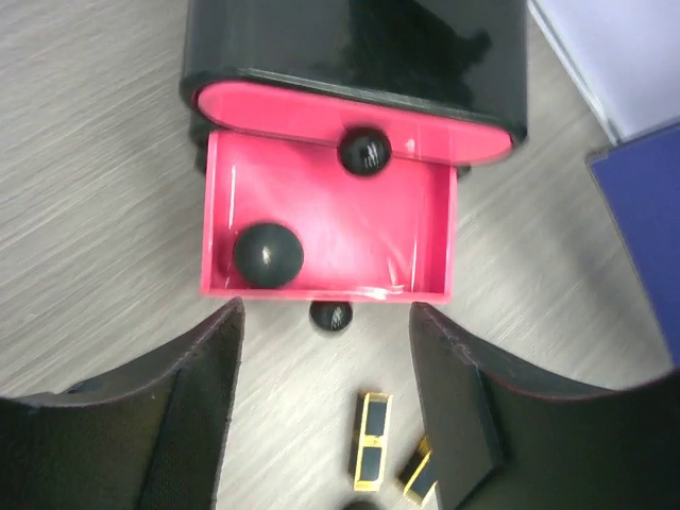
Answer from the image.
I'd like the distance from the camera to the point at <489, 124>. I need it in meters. approx. 0.221 meters
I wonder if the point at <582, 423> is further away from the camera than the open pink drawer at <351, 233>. no
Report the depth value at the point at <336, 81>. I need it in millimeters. approx. 196 millimeters
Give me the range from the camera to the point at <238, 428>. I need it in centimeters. approx. 34.2 centimeters
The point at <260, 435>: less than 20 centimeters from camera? no
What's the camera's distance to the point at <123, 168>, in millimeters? approx. 339 millimeters
